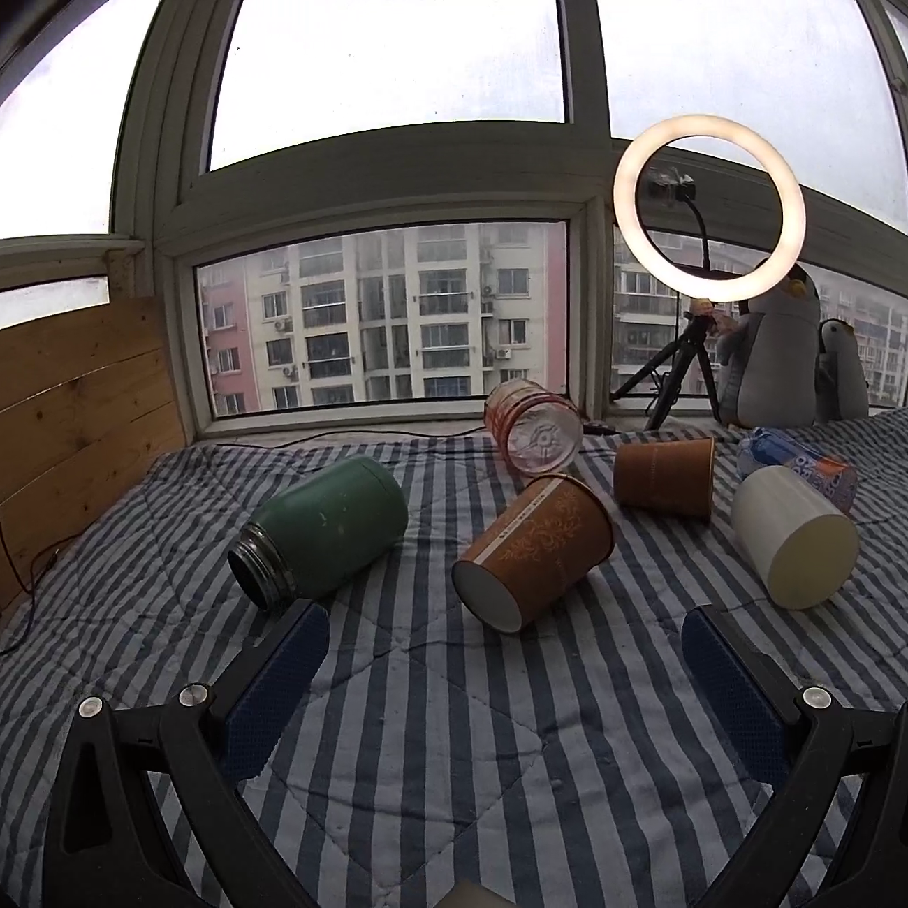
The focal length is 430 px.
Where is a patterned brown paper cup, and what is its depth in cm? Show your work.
Location: (552, 534)
Edges: (475, 614), (594, 494)
Apparent size = √((594 - 475)² + (614 - 494)²) = 169 px
Real size ≈ 10.1 cm
Depth = focal length · real size / apparent size = 430 · 10.1 / 169 = 25.7 cm
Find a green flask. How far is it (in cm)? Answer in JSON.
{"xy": [331, 524], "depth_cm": 25.4}
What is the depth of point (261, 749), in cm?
6.4
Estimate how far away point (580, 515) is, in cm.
25.1
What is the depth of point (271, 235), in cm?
51.6
